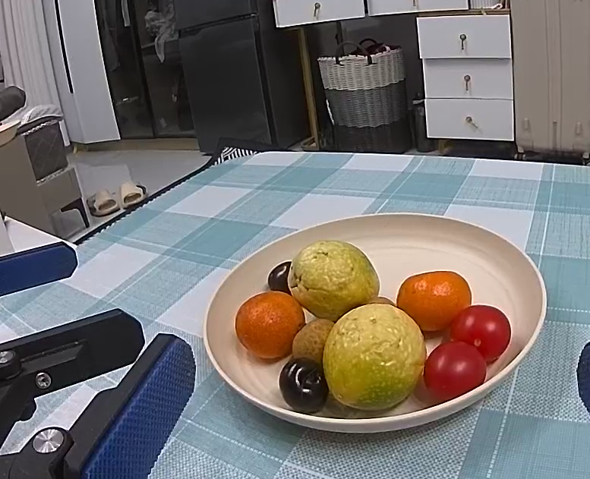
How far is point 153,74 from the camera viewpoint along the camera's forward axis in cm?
255.0

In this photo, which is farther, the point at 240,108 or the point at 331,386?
the point at 240,108

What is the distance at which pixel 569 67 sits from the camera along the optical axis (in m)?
1.31

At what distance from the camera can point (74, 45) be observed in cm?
278.1

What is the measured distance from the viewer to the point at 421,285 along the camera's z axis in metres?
0.24

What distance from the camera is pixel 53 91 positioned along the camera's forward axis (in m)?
3.09

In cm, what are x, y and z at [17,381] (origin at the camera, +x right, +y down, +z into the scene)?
(-8.2, 4.1, 11.3)

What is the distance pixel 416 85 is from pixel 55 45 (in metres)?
2.65

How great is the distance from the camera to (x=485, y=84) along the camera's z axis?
1519mm

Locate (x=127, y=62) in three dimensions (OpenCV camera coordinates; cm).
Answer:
(-107.5, -105.6, 261.2)

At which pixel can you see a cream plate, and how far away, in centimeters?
(487,247), 29.2 centimeters

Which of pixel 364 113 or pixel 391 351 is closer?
pixel 391 351

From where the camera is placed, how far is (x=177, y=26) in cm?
215.6

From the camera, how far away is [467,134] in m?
1.66

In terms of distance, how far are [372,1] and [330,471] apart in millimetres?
1740

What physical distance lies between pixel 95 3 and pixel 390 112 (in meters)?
2.09

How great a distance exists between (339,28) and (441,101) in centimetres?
76.2

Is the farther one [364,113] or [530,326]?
[364,113]
